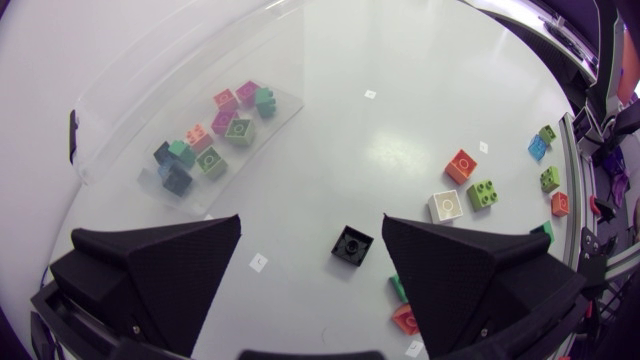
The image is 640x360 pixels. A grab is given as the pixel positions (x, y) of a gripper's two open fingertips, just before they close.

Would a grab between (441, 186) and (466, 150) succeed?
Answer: Yes

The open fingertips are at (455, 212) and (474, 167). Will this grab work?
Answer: No

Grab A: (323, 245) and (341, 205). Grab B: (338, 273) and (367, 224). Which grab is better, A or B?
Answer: B

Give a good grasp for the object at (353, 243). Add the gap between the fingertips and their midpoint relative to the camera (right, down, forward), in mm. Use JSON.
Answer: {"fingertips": [[329, 236], [374, 259]], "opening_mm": 54, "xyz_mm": [43, 88, 220]}

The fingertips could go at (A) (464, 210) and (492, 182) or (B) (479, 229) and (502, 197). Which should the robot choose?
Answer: A

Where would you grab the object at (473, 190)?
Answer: [[459, 205], [502, 198]]

